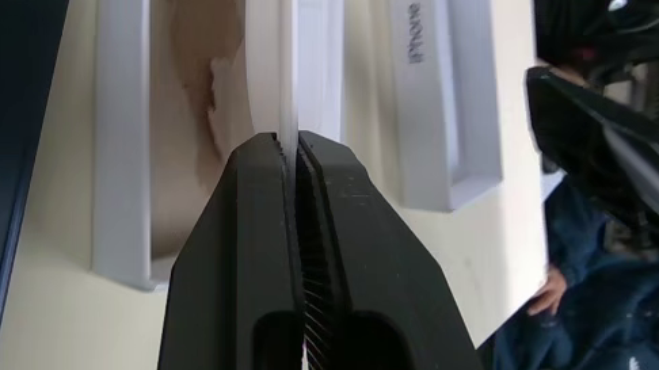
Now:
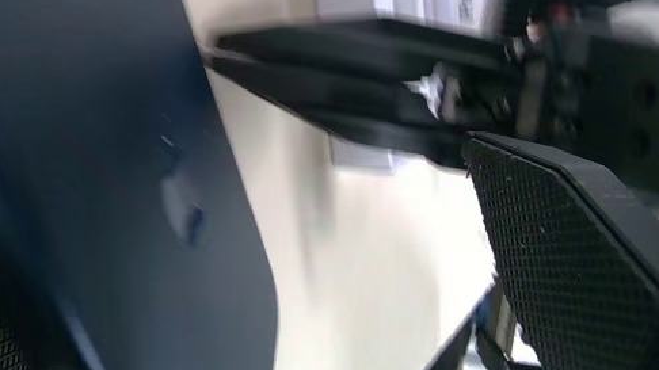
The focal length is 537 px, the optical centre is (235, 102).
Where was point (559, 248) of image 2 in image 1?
on the gripper
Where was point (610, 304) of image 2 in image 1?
on the gripper
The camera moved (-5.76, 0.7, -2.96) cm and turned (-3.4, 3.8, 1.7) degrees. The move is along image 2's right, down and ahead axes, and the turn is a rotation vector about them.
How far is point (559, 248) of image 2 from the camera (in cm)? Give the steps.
Match in image 1: it moves with the camera, so can't triangulate
Depth by eye ≈ 7.1 cm
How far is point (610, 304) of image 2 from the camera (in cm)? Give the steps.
Match in image 1: it moves with the camera, so can't triangulate
Depth by eye ≈ 6.2 cm
